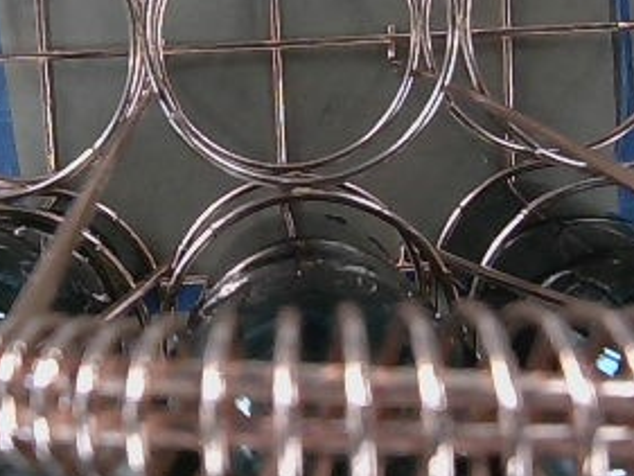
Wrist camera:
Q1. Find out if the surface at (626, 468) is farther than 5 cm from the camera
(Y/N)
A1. Y

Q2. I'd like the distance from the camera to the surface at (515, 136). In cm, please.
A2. 39.8 cm

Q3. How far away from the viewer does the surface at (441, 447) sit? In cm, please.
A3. 8.1 cm

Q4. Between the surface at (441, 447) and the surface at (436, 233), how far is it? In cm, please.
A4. 32.4 cm

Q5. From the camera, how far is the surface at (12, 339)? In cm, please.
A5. 8.5 cm

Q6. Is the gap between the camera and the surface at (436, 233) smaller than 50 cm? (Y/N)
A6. Y

